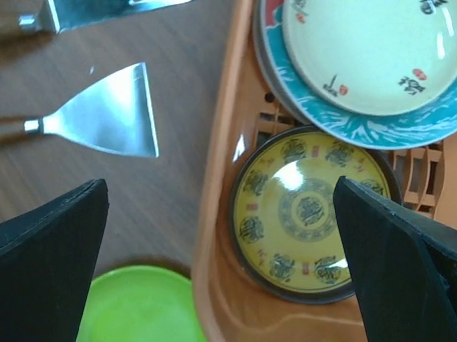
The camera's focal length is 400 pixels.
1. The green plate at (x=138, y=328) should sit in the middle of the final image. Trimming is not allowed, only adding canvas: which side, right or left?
left
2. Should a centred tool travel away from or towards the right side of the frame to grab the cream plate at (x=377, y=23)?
towards
